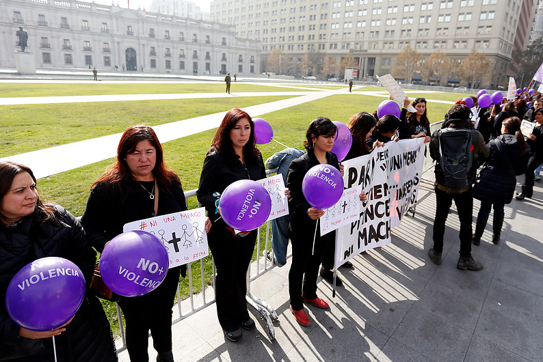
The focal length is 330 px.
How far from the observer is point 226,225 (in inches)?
118

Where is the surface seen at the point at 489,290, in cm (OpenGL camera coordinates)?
(283, -142, -429)

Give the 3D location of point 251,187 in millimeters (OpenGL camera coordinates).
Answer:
(-158, -50, -2521)

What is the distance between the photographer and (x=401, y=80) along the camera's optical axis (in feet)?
237

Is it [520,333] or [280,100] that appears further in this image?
[280,100]

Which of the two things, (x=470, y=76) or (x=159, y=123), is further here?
(x=470, y=76)

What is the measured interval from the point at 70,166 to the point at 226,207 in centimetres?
646

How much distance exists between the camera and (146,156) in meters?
2.35

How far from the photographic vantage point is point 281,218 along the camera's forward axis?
3757mm

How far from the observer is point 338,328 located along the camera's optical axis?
3525mm

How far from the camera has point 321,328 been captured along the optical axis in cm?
350

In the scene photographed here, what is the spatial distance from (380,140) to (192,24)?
84215mm

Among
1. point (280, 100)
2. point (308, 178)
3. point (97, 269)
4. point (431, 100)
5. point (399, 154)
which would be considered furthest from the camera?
point (431, 100)

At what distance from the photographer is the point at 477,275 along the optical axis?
464 cm

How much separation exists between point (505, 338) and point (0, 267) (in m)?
4.44

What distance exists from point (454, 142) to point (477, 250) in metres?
2.00

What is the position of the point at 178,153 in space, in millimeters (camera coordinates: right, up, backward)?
(-2591, 770, -8941)

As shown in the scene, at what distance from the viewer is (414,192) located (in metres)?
5.83

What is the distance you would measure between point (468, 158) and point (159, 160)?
13.5 feet

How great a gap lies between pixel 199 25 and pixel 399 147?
84.9 meters

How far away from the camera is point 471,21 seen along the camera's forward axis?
6941cm

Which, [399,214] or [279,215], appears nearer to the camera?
[279,215]

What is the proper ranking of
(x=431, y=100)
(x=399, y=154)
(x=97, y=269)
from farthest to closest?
(x=431, y=100), (x=399, y=154), (x=97, y=269)
